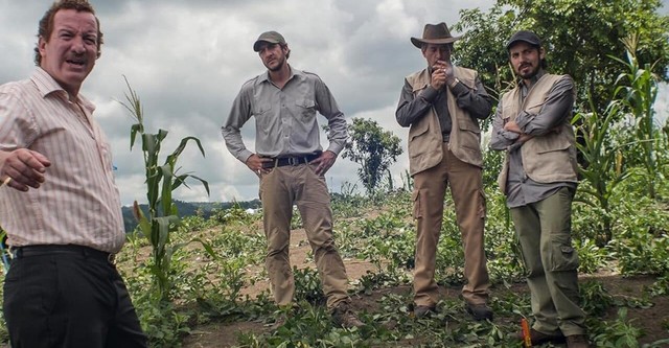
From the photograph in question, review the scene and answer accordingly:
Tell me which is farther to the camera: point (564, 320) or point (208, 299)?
point (208, 299)

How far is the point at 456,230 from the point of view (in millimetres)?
6266

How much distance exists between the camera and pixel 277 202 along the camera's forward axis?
183 inches

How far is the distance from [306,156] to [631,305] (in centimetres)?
252

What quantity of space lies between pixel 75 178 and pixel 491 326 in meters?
2.95

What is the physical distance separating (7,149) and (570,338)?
10.1ft

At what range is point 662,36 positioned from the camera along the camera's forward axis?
1855 centimetres

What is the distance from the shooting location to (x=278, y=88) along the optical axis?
4.76 meters

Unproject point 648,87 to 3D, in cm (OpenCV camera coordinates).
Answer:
(307, -85, 619)

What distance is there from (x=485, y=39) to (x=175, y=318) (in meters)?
16.8

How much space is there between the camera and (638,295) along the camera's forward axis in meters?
4.73

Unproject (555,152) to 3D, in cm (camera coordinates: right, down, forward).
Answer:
(131, -13, 375)

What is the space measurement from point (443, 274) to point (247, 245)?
362cm

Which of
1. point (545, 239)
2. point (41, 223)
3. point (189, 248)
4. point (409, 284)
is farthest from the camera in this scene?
point (189, 248)

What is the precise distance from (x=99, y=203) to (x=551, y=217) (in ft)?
8.22

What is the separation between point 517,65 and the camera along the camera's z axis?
12.8 ft

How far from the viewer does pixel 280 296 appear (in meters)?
4.68

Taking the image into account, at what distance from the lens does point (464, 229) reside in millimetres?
4414

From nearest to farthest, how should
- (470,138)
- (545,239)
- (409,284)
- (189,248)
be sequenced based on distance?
(545,239) < (470,138) < (409,284) < (189,248)

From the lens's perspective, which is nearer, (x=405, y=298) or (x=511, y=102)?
(x=511, y=102)

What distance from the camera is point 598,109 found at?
19.9 meters

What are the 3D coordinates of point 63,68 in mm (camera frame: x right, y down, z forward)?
(-995, -387, 2324)

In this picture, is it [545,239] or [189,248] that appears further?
[189,248]
